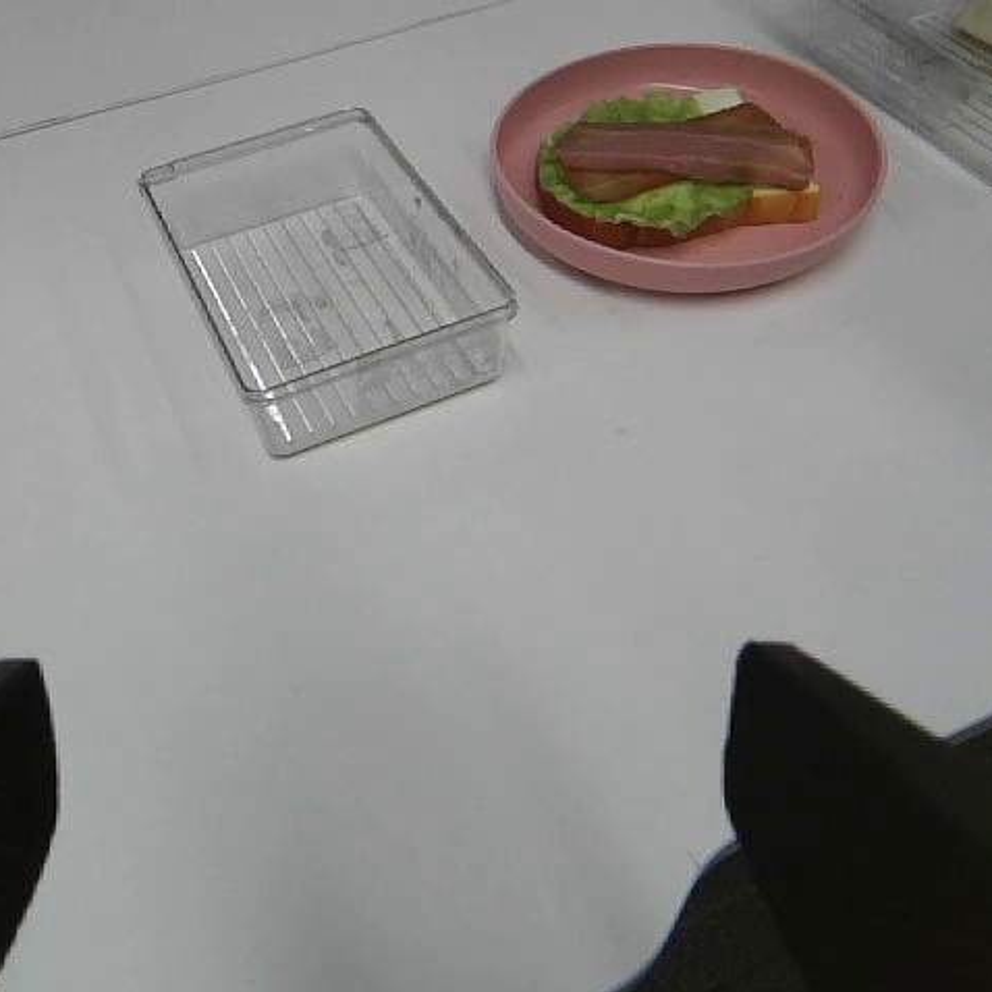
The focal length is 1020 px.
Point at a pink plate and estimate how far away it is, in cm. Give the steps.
Location: (764, 254)
Endpoints: (494, 168), (885, 168)
Size in the image = 885 − 494 = 391 px
Physical size ≈ 20.5 cm
Distance from the camera = focal length × physical size ÷ size in the image = 1020 × 20.5 ÷ 391 = 53.5 cm
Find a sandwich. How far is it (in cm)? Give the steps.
Location: (658, 167)
Endpoints: (538, 188), (810, 144)
Size in the image = √((810 − 538)² + (188 − 144)²) = 276 px
Physical size ≈ 14.7 cm
Distance from the camera = focal length × physical size ÷ size in the image = 1020 × 14.7 ÷ 276 = 54.3 cm
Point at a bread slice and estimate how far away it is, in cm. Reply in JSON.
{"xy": [773, 206], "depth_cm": 54.8}
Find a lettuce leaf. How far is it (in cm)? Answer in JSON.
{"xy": [681, 206], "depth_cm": 53.5}
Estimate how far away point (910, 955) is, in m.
0.085
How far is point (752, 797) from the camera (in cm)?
11.4
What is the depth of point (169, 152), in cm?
65.0
